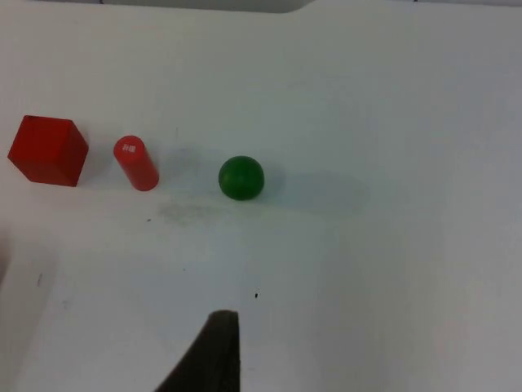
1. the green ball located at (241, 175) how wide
4.3 cm.
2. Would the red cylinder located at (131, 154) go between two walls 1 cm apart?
No.
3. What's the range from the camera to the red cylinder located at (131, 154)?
45.3 cm.
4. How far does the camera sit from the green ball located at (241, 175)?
46.5 cm.
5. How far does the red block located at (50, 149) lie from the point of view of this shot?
47.0 cm.
